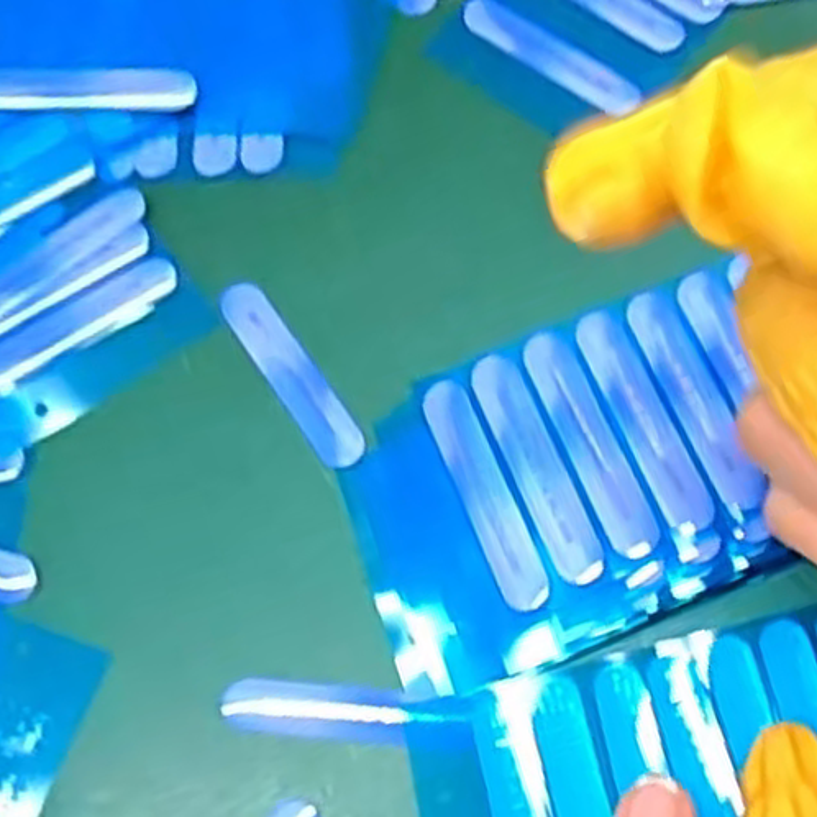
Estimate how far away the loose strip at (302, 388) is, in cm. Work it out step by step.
Opposite edges: (230, 286), (355, 464)
Physical size ≈ 4.7 cm
Apparent size = √((355 − 230)² + (464 − 286)²) = 218 px
Focal length ≈ 1130 px
Depth = focal length × physical size / apparent size = 1130 × 4.7 / 218 = 24.4 cm
